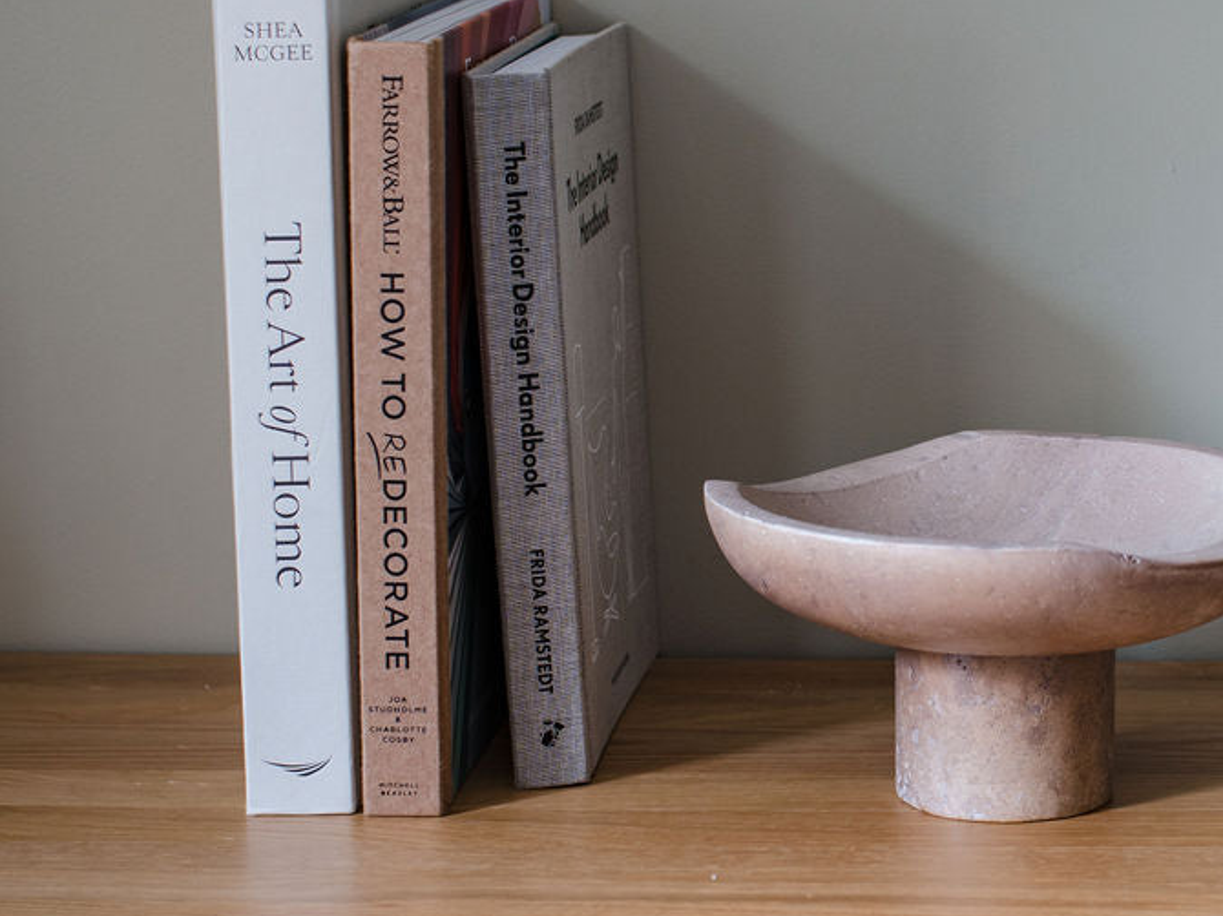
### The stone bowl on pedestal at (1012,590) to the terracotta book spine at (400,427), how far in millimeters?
Roughly 193 mm

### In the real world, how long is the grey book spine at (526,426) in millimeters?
Roughly 218 mm

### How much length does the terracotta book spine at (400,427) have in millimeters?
Roughly 230 mm

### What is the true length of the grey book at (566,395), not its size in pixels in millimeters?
Roughly 231 mm

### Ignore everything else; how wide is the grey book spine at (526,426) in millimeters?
Roughly 23 mm

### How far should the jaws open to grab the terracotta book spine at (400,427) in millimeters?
Roughly 25 mm

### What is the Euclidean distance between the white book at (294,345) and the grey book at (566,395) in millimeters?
Roughly 84 mm

